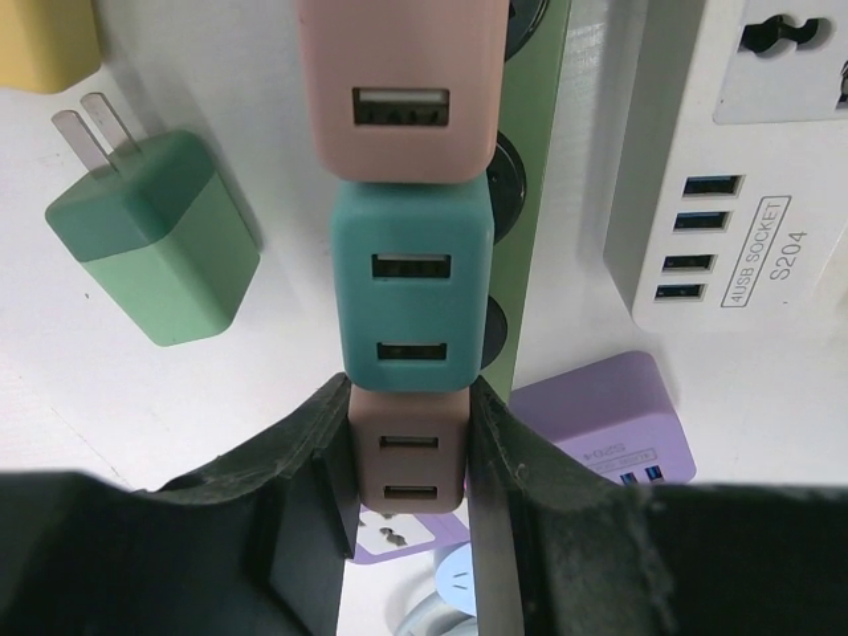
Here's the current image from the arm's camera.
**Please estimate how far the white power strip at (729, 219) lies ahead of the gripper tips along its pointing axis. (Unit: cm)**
1.6 cm

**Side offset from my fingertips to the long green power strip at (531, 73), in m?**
Right: 0.025 m

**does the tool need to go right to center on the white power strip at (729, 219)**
Yes

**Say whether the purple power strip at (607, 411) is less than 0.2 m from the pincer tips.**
Yes

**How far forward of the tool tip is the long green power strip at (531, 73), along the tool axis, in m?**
0.022 m

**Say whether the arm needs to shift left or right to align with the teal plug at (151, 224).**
Left

